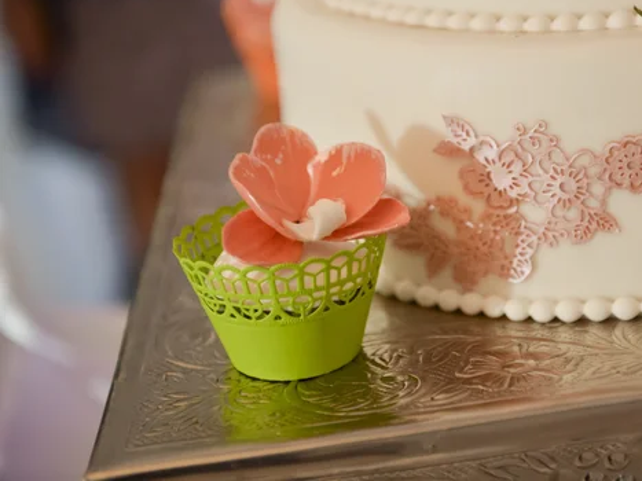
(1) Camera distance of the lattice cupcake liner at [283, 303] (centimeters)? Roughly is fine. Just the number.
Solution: 59
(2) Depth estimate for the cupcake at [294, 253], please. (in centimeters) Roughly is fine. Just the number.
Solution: 60
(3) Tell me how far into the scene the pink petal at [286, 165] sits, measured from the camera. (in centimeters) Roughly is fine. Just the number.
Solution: 62
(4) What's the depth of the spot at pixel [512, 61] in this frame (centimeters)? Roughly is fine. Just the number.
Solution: 59
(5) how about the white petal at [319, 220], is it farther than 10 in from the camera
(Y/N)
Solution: Y.
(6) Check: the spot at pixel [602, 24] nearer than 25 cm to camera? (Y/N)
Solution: N.
